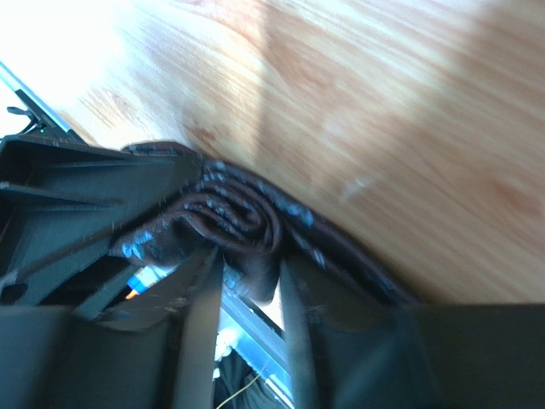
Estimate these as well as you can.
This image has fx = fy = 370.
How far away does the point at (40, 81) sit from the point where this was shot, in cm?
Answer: Approximately 36 cm.
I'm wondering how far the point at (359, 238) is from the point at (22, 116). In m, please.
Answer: My estimate is 0.58 m.
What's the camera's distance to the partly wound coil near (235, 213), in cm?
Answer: 13 cm or so.
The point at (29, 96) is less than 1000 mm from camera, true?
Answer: yes
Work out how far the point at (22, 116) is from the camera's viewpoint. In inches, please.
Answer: Close to 20 in.
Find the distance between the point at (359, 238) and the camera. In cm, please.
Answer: Roughly 11 cm.
